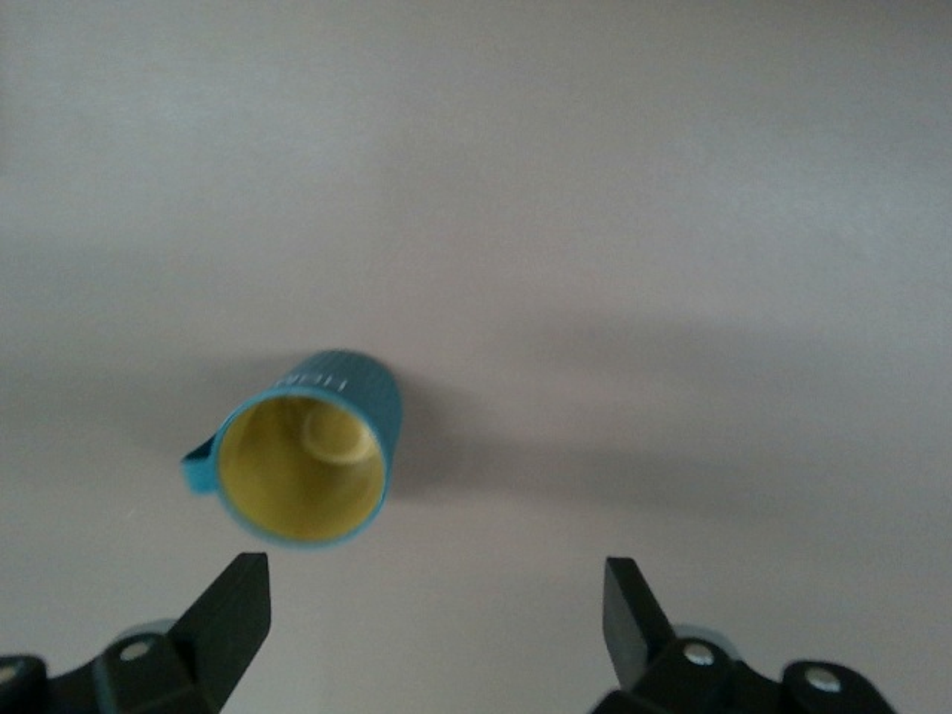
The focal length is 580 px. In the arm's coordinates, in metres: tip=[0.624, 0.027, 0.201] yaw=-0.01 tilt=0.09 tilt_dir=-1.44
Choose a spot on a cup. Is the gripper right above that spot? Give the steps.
Cup: at (299, 461)
Where the gripper would land: (454, 388)
Error right in the picture ≈ -0.095 m
Error up in the picture ≈ -0.041 m
Picture right, in the arm's axes = (cos(yaw), sin(yaw)) = (cos(-0.01), sin(-0.01)) = (1.000, -0.010)
Picture up, in the arm's axes = (-sin(yaw), cos(yaw)) = (0.010, 1.000)
Move = error right × picture right + error up × picture up = -0.095 × (1.000, -0.010) + (-0.041) × (0.010, 1.000) = (-0.095, -0.040) m
Target = tip + move = (0.624, 0.027) + (-0.095, -0.040) = (0.529, -0.013) m
Length of the move = √((-0.095)² + (-0.040)²) = 0.103 m
Lined up (within 0.02 m)? 0.103 ≥ 0.02, so no
